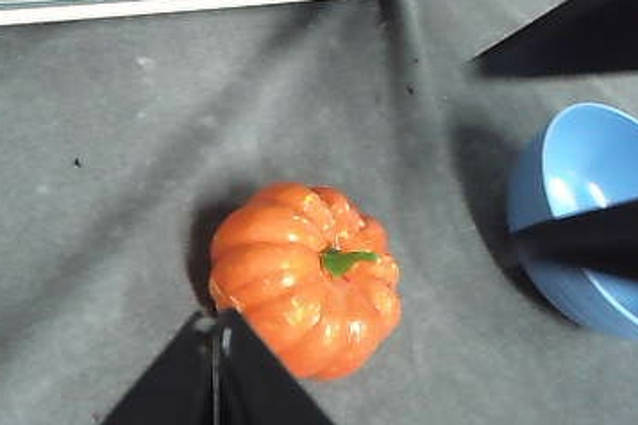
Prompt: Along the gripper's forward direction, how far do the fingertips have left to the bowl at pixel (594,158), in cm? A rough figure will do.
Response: approx. 35 centimetres

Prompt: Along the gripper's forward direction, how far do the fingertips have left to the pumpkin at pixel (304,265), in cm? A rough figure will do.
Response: approx. 18 centimetres

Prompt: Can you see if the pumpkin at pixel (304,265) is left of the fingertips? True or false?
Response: false

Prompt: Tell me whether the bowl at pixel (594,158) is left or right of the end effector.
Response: right

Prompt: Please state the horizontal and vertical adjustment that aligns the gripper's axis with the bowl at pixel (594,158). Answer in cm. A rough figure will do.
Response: 23 centimetres to the right; 11 centimetres down

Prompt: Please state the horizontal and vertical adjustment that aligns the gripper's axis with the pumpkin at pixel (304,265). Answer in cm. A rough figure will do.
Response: 4 centimetres to the right; 9 centimetres down

